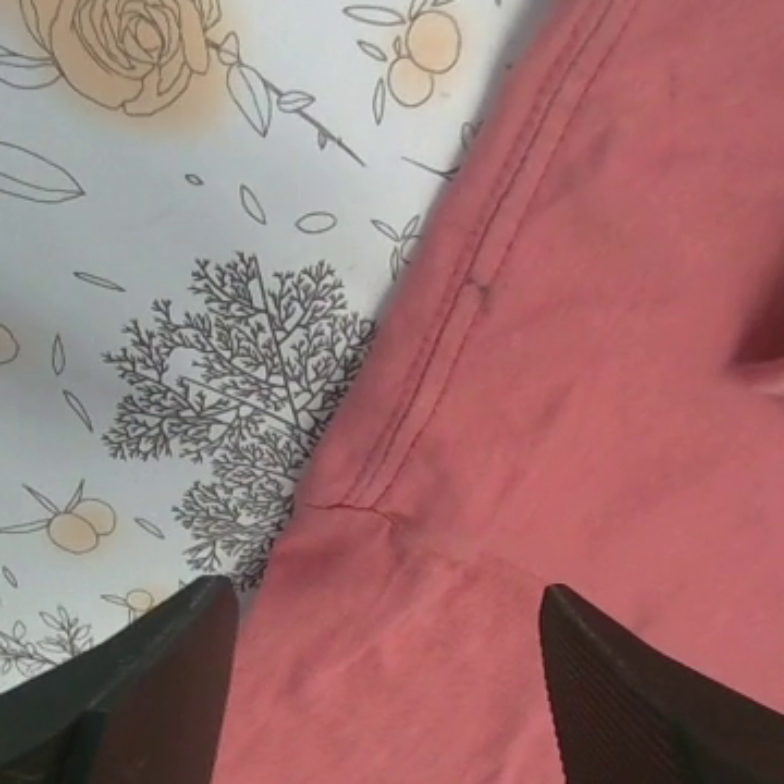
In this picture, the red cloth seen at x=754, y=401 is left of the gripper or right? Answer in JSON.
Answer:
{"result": "right"}
